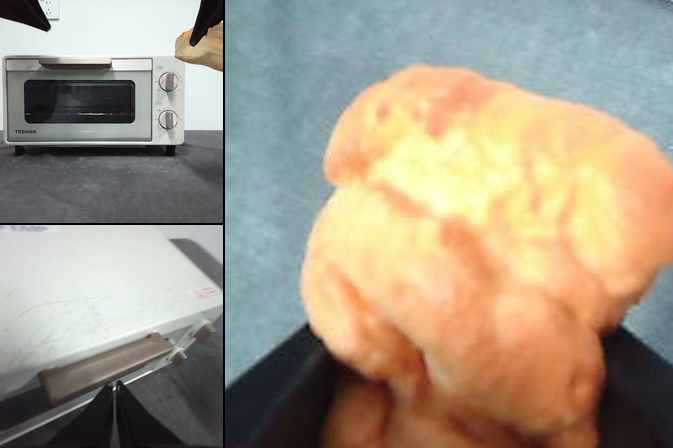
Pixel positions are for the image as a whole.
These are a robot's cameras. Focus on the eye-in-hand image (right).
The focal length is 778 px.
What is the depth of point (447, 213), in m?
0.100
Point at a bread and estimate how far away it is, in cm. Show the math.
Location: (495, 234)
Opposite edges: (303, 299), (604, 361)
Size in the image = sqrt((604 - 303)**2 + (361 - 299)**2) = 307 px
True size ~ 4.1 cm
Depth = focal length * true size / size in the image = 778 * 4.1 / 307 = 10.4 cm
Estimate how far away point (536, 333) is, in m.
0.095
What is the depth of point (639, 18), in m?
0.340
